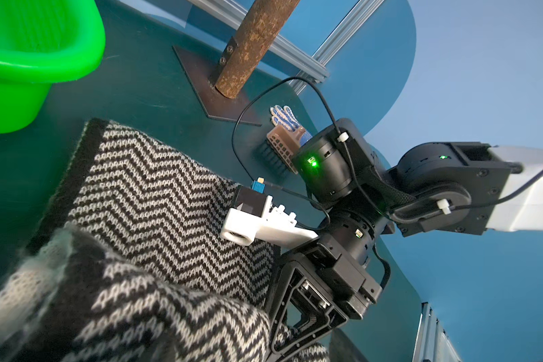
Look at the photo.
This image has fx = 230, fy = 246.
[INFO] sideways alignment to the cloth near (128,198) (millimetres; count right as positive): -106
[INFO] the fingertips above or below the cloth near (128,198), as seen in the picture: below
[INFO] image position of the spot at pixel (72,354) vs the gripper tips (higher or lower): lower
